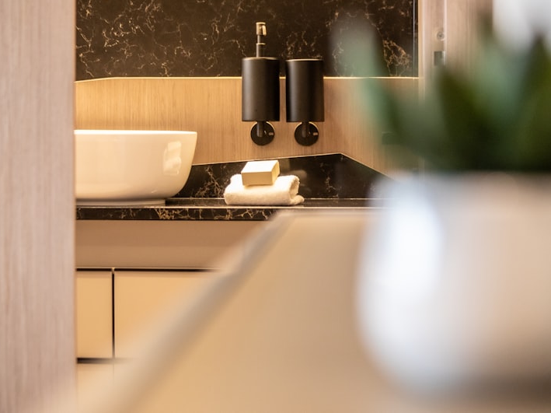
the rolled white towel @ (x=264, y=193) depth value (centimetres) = 160
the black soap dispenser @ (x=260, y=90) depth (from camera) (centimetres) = 174
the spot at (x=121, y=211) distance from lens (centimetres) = 155
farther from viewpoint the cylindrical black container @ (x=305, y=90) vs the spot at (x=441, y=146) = cylindrical black container @ (x=305, y=90)
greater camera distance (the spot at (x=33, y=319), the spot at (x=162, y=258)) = spot at (x=162, y=258)
